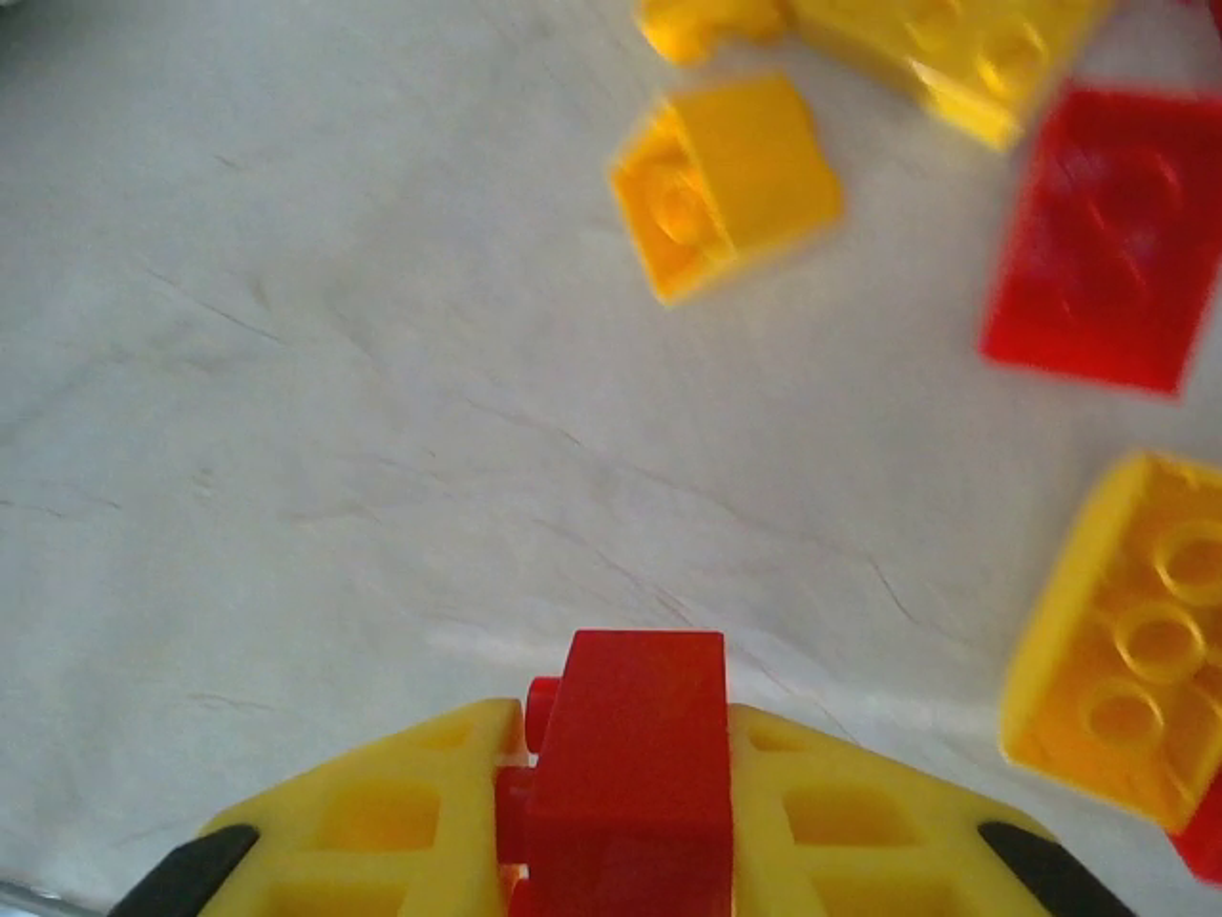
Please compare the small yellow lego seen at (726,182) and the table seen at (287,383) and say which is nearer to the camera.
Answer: The small yellow lego.
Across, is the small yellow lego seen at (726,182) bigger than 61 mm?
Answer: No.
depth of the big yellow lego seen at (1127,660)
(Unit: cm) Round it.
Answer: 14 cm.
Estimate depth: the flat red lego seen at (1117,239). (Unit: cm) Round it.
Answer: 13 cm.
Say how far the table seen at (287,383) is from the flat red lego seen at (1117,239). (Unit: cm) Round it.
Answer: 20 cm.
